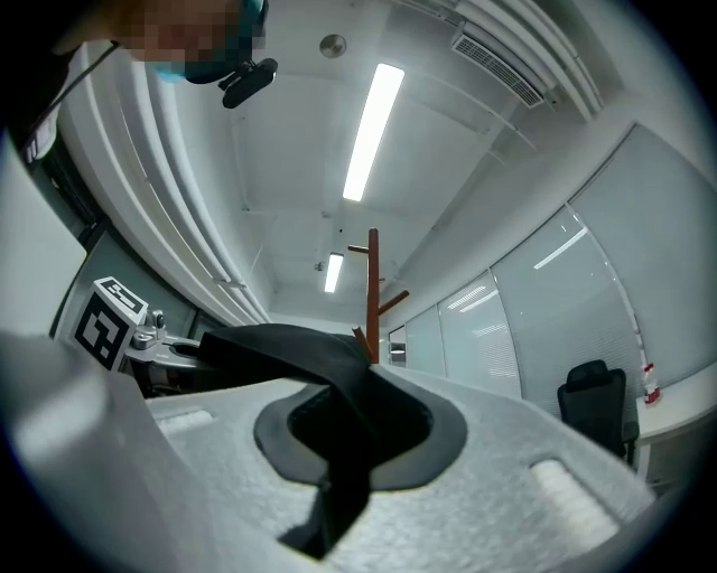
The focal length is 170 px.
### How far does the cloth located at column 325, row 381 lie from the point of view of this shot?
Roughly 8.7 centimeters

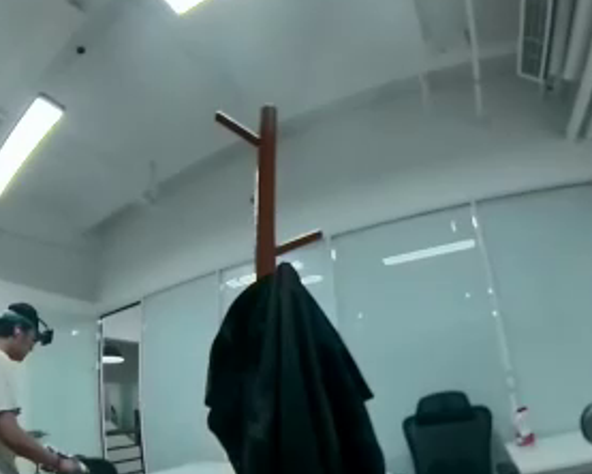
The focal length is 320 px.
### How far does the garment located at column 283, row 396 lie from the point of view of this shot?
Roughly 30.4 centimeters

